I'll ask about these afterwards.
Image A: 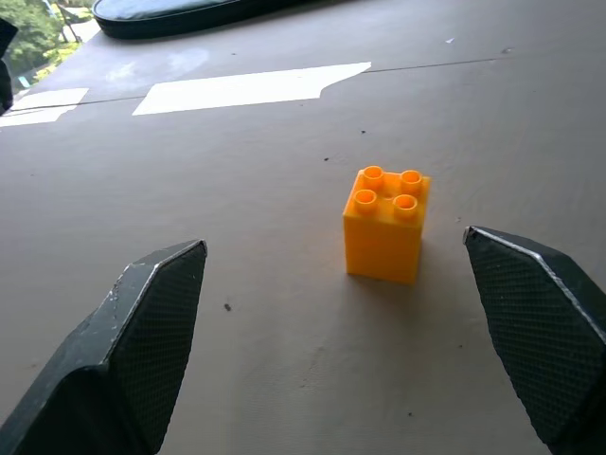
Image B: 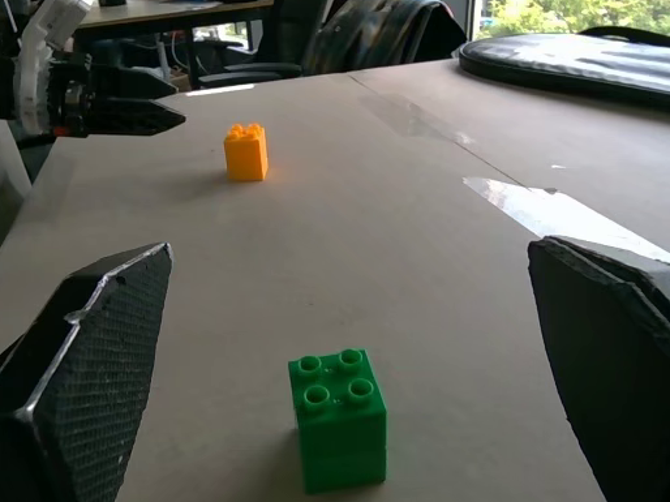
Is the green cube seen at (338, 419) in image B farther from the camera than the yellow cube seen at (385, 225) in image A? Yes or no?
Yes
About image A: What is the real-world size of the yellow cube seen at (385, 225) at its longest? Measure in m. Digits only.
0.043
